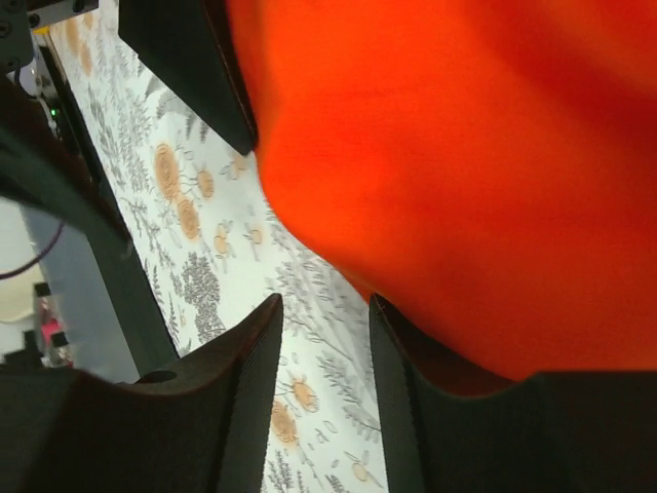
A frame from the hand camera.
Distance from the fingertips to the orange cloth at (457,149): 72 millimeters.
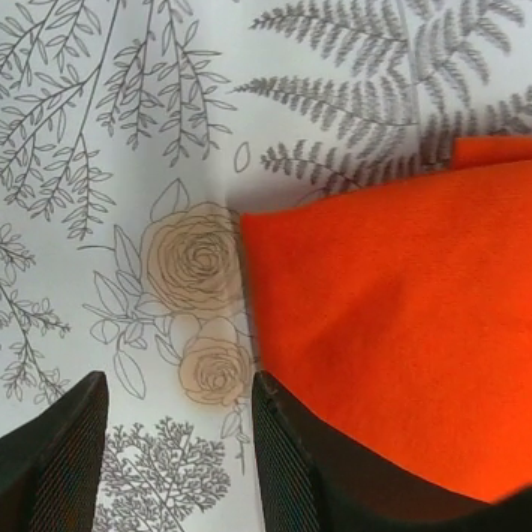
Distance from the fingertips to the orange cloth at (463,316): 85 millimeters.
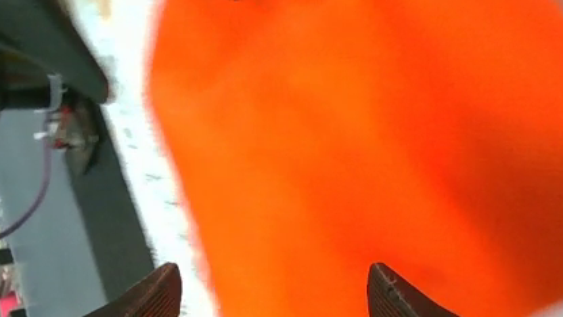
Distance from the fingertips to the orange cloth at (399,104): 80 millimeters.
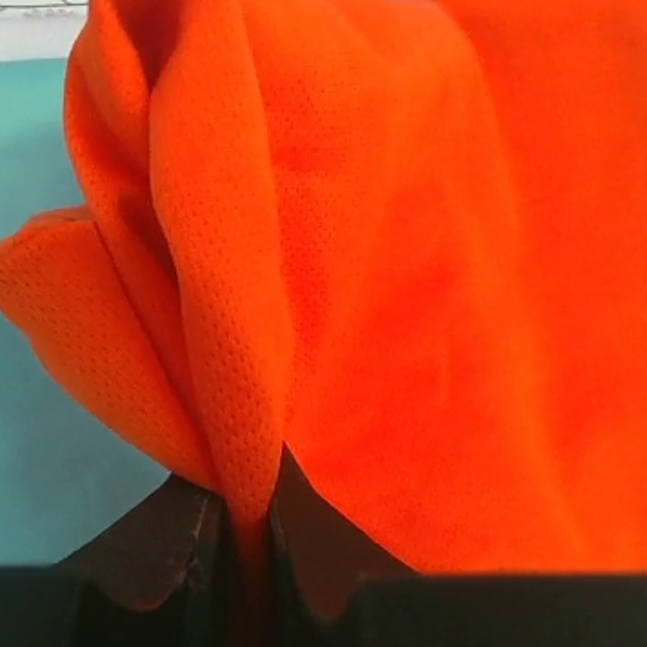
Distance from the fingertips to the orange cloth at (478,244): 82 millimeters.
